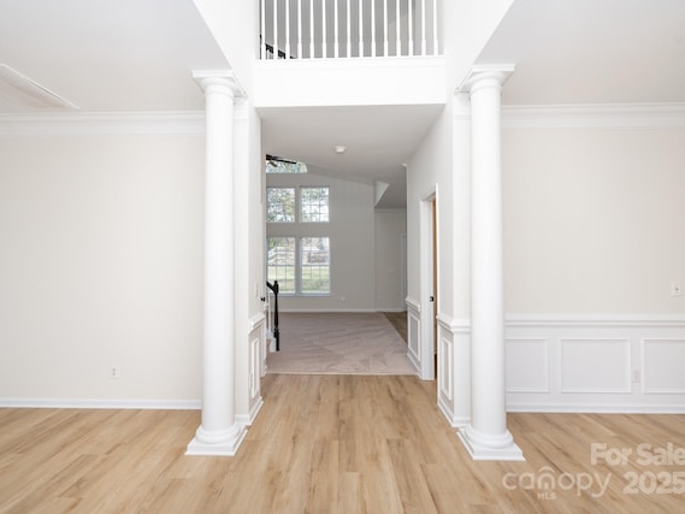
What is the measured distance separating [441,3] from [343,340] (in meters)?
4.95

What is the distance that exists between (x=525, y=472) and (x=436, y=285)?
6.43 feet

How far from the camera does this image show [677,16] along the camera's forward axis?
2.19m

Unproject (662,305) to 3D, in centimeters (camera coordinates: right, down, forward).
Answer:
(286, 43, 355)

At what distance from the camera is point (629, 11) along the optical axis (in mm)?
2147

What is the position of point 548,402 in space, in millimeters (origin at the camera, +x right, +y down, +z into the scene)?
(1841, 1308, 3518)

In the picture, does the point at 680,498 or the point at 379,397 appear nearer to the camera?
the point at 680,498

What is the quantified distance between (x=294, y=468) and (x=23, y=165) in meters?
3.70

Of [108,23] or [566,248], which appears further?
[566,248]

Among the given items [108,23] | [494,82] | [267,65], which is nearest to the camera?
[108,23]

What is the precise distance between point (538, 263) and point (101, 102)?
13.6 feet

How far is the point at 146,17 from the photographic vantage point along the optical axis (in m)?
2.09

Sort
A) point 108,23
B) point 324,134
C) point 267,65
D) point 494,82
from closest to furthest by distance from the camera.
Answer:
1. point 108,23
2. point 494,82
3. point 267,65
4. point 324,134

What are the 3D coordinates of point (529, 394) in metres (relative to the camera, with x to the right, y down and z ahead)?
(1.67, 1.24, 3.52)

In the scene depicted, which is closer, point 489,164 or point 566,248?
point 489,164

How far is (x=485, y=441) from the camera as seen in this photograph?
8.97 feet

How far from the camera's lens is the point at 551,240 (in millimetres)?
3556

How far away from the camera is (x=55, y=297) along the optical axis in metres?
3.55

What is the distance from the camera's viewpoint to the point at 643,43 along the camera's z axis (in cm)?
248

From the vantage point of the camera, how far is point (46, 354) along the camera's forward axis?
3.54 m

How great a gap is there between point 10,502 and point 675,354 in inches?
201

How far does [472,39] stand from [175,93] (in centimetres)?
232

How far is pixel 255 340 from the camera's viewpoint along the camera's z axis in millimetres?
3434
